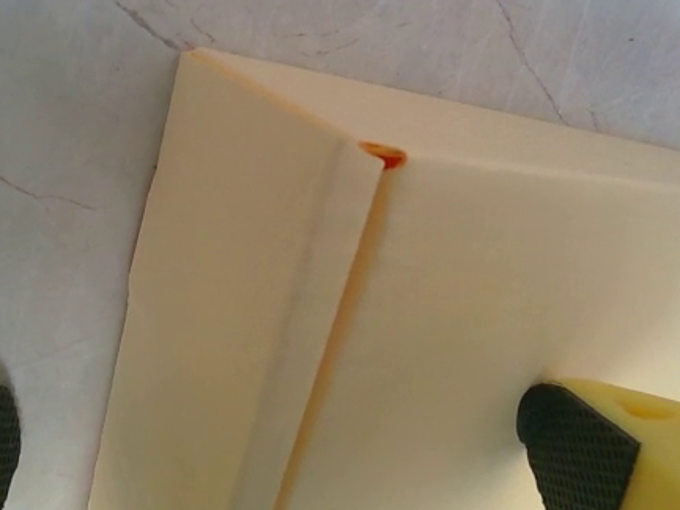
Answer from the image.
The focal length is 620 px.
> How far am I from the box seen at (460, 320), measured at the fingertips?
From the end effector fingertips to the box seen at (460, 320) it is 3.4 cm.
